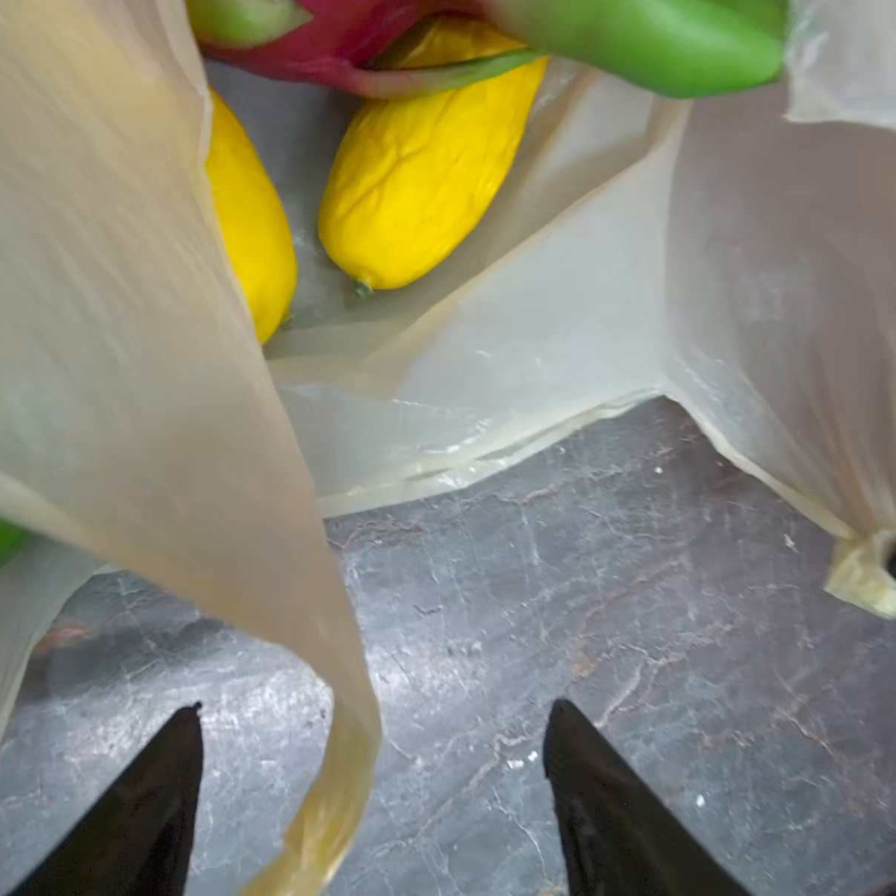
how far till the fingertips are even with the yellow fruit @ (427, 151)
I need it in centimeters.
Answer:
~9.2 centimeters
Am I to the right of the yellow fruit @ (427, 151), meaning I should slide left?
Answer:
no
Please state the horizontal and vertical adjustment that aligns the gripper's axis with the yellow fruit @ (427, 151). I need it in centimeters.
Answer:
1.4 centimeters right, then 9.3 centimeters up
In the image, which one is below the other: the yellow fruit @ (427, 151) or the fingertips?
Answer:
the fingertips
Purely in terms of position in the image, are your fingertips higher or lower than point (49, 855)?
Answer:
higher
